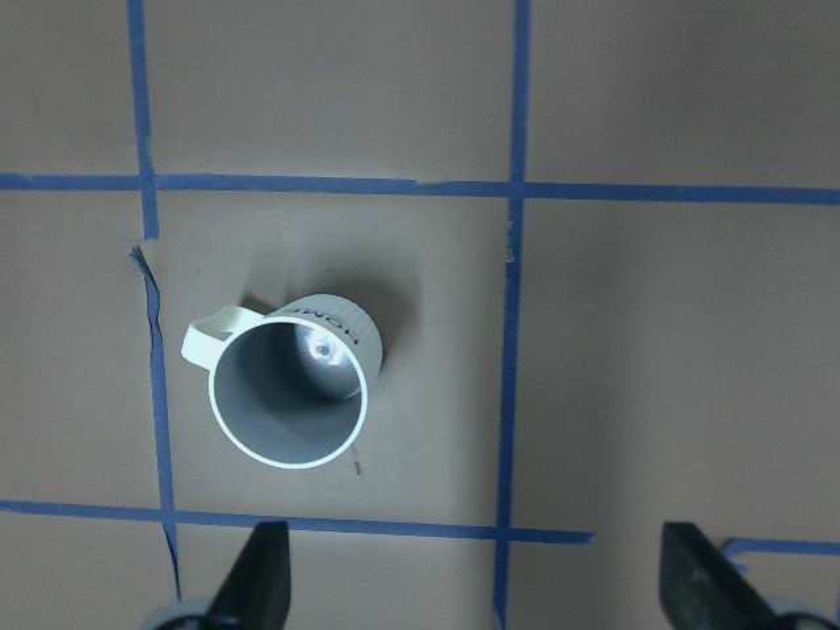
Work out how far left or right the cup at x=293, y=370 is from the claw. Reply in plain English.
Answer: About 3.6 in to the left.
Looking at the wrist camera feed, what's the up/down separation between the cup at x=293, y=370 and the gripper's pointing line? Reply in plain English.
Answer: That's 0.1 in up, gripper frame.
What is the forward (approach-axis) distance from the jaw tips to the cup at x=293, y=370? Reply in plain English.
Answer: Around 8.3 in to go.
